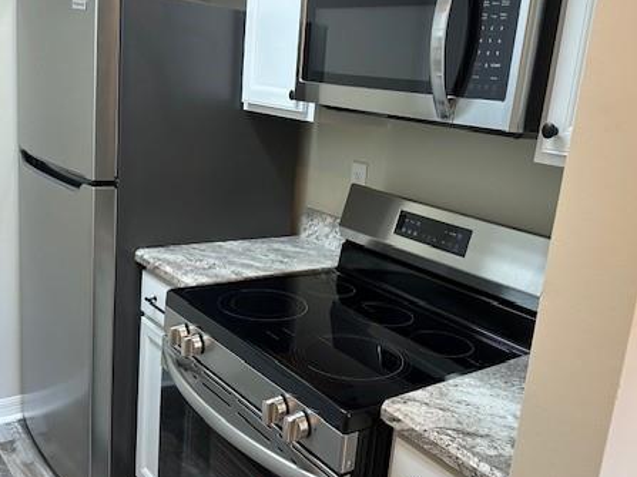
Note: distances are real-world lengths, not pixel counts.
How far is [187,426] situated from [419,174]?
3.25ft

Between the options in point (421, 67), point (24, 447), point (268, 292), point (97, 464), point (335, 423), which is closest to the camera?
point (335, 423)

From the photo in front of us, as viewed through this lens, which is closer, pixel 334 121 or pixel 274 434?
pixel 274 434

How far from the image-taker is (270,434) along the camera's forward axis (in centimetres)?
135

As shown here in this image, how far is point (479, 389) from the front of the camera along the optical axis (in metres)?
1.29

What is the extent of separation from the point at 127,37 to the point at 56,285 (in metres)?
0.87

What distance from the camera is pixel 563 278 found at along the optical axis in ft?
2.54

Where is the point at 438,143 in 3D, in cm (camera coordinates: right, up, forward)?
(36, 29, 193)

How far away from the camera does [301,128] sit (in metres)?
2.37

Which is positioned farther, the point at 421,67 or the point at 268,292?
the point at 268,292

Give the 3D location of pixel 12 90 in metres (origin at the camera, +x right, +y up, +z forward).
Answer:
(-1.13, 0.55, 2.49)

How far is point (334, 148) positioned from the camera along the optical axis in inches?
90.5

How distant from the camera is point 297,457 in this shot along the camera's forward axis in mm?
1275

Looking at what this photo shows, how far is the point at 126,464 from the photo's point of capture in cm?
220

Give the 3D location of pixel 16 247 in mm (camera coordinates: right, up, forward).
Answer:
(-1175, -34, 2624)

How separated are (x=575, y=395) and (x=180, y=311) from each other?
3.67 feet

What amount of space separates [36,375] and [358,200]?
1406 mm

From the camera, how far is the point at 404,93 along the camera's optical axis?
146 centimetres

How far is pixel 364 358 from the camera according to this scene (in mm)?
1426

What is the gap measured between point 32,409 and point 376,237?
1551 millimetres

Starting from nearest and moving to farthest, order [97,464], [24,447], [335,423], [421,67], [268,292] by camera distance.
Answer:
[335,423] → [421,67] → [268,292] → [97,464] → [24,447]

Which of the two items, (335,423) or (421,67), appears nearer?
(335,423)

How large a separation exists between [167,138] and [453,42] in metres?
1.05
